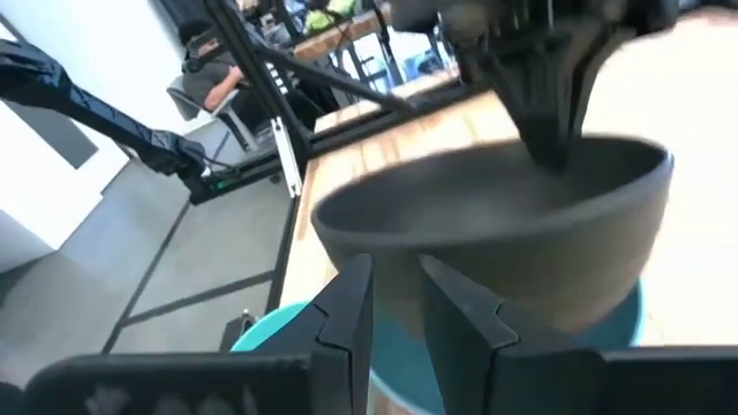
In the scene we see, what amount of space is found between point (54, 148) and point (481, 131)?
409.5 centimetres

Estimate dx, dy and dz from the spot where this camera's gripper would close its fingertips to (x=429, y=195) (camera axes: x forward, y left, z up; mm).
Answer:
(144, -31, 25)

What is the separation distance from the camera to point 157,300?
6.725 feet

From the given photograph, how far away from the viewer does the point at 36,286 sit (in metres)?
2.808

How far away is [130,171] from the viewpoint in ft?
13.491

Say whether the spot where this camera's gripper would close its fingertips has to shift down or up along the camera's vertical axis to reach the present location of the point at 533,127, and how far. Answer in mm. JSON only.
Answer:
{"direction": "up", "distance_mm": 60}

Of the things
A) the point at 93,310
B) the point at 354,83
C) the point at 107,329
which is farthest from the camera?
the point at 93,310

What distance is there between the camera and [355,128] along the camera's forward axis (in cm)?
74.7

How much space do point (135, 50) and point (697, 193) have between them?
4.216 m

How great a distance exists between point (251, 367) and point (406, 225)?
21.1 cm

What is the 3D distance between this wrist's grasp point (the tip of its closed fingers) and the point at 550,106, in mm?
134

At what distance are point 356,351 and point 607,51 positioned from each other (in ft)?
0.697

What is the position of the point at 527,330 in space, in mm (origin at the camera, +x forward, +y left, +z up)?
(65, -28, -22)

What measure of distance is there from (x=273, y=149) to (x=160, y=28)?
3.494 meters

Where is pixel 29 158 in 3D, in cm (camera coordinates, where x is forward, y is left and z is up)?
(314.2, 285.0, 39.4)

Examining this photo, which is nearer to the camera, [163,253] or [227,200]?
[163,253]

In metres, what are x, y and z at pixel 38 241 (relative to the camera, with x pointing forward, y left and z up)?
(3.060, 2.701, -0.298)

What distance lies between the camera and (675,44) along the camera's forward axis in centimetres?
56.4

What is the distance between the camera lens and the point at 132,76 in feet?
11.657

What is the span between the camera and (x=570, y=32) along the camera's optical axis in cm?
16.8

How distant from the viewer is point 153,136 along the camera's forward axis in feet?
2.259

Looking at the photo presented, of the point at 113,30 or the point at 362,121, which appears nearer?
the point at 362,121

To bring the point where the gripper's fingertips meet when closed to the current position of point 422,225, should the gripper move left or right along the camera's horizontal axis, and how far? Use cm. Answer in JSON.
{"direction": "right", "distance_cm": 2.5}

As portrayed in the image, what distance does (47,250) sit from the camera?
3128 mm

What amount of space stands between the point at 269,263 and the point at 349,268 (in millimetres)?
1907

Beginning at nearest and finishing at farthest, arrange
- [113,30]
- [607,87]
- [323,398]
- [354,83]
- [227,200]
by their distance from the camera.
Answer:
[323,398] → [607,87] → [354,83] → [227,200] → [113,30]

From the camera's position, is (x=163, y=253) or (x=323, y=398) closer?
(x=323, y=398)
